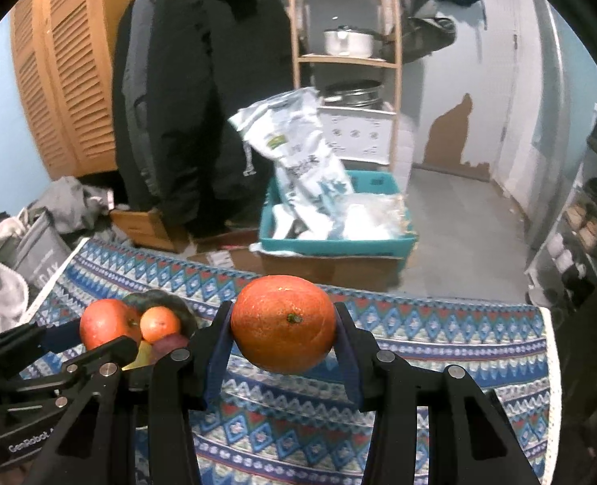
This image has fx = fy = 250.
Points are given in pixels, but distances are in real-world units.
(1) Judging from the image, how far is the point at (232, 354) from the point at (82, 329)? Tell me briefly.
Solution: That's roughly 23.2 centimetres.
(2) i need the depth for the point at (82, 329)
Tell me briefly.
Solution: 11.0 centimetres or so.
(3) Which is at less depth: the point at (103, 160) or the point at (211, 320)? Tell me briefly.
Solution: The point at (211, 320) is closest.
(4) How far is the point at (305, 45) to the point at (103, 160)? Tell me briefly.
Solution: Somewhere around 86.5 centimetres.
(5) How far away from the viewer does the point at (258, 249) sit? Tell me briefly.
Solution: 55.6 centimetres, roughly.
